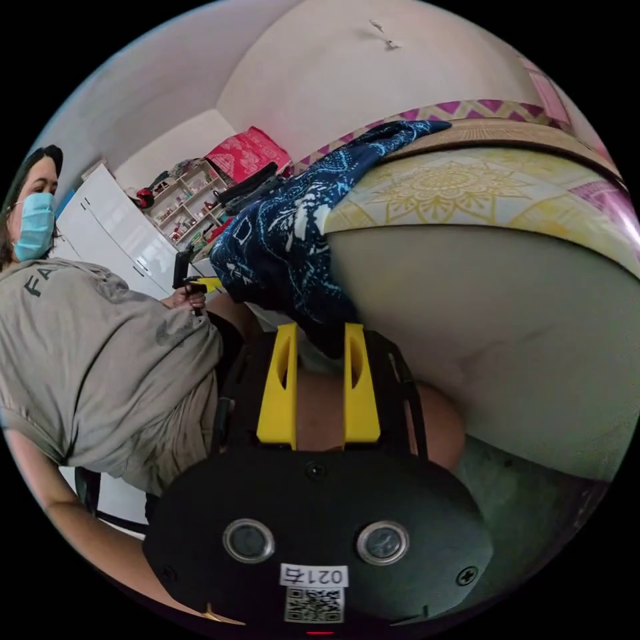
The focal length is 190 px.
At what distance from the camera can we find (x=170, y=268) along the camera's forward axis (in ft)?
8.203

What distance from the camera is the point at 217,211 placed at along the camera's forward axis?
10.085ft

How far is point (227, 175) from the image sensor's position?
265.6 centimetres

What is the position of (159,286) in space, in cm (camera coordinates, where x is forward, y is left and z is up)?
(245.3, 277.4, 67.2)

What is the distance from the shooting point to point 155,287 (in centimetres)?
241.9

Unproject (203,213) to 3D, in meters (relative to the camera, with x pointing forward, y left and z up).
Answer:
(2.922, 2.368, 2.235)

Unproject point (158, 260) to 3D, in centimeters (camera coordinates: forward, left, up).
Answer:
(231.9, 272.7, 109.1)

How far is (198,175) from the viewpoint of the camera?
8.566 feet

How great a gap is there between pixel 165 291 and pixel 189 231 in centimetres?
131.4

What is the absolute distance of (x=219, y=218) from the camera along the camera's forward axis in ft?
10.292

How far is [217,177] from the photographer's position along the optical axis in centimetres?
273.0

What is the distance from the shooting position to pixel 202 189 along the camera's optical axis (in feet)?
8.889

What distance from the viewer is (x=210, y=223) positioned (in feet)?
10.238
